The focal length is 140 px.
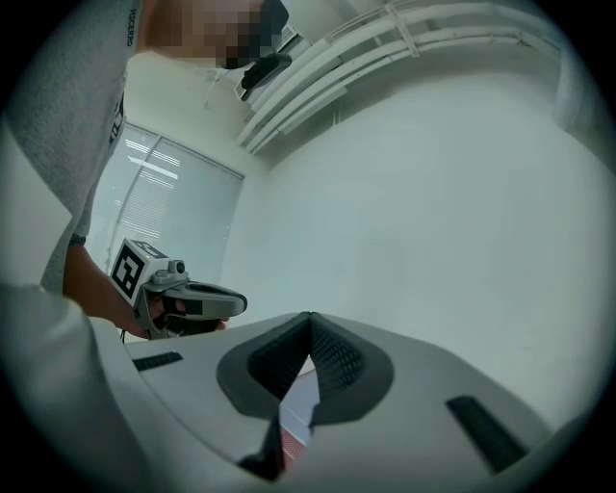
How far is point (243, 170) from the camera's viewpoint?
1477 mm

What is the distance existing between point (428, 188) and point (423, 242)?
22.3 cm

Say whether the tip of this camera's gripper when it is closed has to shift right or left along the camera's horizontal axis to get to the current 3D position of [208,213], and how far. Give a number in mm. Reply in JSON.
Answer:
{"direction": "left", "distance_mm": 981}

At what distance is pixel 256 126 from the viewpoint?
49.64 inches

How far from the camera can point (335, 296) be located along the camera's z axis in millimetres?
639

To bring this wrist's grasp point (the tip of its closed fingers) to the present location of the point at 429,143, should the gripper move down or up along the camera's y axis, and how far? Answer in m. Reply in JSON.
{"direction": "up", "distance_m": 0.500}

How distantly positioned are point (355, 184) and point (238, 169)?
1.347m

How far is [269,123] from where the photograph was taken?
46.81 inches

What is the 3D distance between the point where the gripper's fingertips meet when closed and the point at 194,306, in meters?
0.135

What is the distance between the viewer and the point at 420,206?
0.482m

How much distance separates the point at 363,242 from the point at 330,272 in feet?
0.704

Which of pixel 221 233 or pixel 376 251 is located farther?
pixel 221 233

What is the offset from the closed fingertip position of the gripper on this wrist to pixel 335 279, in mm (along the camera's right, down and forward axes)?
(136, 122, 559)

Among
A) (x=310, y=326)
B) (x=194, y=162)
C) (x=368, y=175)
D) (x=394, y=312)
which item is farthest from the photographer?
(x=194, y=162)

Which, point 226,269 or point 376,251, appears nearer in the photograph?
point 376,251

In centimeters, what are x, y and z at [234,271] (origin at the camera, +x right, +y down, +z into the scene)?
(-73.9, 28.6, 135.7)

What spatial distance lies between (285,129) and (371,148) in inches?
40.19

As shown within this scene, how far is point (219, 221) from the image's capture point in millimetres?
1341

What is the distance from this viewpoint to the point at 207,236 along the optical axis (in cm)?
125.9

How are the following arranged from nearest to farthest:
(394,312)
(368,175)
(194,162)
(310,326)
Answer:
1. (310,326)
2. (394,312)
3. (368,175)
4. (194,162)

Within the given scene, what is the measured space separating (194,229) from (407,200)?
163.1cm

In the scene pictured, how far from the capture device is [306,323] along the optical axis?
94mm

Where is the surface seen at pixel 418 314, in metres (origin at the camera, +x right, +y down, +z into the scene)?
(0.386, 0.252, 0.407)

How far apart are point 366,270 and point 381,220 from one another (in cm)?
22.1

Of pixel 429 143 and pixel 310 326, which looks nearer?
pixel 310 326

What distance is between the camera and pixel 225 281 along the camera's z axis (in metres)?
1.298

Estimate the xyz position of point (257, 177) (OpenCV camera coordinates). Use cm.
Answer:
(-59.4, -76.6, 158.2)
